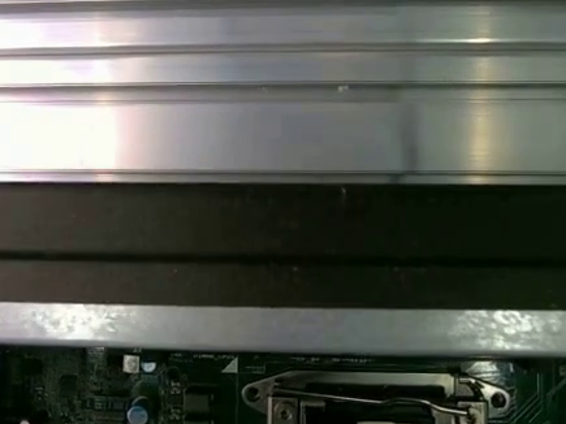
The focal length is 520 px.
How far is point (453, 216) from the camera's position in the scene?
0.056 meters

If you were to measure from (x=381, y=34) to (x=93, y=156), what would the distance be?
0.147 metres

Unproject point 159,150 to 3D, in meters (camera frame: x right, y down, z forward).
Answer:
(-0.059, -0.029, 0.243)

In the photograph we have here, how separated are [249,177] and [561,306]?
0.641 ft

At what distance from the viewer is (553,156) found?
24.1 centimetres

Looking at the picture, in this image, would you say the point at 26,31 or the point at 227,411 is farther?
the point at 26,31

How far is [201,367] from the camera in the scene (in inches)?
8.10

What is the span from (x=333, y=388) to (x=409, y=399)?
0.094ft

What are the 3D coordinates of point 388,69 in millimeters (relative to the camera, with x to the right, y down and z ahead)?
(48, -65, 234)

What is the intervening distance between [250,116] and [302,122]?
24mm

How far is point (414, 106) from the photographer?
0.238 meters

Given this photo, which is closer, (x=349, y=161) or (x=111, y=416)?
(x=111, y=416)

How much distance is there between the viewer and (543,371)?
0.669ft

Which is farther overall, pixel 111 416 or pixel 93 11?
pixel 93 11

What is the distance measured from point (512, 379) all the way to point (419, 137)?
10.8 cm

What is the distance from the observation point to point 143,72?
0.771 ft

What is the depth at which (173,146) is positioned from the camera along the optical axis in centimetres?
24.3

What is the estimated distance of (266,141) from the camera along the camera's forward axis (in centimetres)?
24.2

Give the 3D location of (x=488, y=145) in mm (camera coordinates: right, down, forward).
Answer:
(94, -31, 240)

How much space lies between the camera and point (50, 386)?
207 mm

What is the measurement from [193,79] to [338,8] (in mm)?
74
